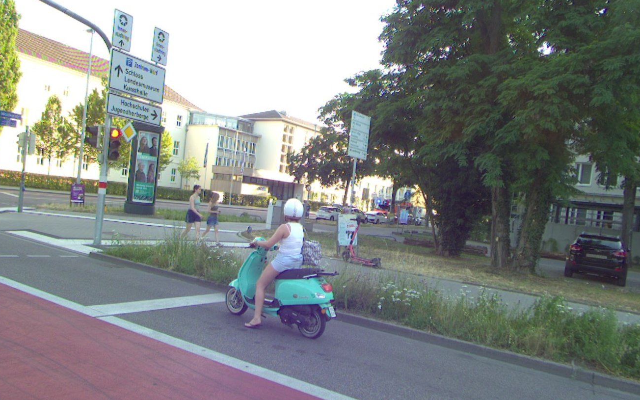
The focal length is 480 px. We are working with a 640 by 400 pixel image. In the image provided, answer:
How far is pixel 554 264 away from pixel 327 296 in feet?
71.1

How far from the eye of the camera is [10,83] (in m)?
36.9

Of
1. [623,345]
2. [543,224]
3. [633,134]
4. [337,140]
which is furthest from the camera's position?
[337,140]

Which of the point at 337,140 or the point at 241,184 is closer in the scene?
the point at 337,140

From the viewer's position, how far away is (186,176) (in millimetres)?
60608

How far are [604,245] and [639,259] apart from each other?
16946 millimetres

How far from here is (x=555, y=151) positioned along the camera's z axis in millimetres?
15139

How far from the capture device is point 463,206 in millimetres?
21142

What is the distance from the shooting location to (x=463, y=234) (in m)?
21.2

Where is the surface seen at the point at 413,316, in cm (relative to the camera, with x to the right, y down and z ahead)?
(141, 171, 751)

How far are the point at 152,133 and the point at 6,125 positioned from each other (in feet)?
27.7

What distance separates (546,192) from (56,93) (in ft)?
183

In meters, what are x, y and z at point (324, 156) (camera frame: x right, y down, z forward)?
(0.25, -3.57, 41.36)

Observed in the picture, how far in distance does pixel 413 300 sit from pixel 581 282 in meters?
11.4

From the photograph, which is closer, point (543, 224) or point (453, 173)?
point (543, 224)

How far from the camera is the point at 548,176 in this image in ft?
50.9

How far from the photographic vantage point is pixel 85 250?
36.9ft

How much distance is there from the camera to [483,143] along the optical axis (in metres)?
16.7

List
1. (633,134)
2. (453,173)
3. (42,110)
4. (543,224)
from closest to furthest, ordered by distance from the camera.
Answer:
1. (633,134)
2. (543,224)
3. (453,173)
4. (42,110)

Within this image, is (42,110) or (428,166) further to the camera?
(42,110)

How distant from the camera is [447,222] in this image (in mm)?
20762

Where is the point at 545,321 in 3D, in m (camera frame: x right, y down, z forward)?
(3.20, 1.68, 7.21)

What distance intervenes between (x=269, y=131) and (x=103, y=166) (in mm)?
34038
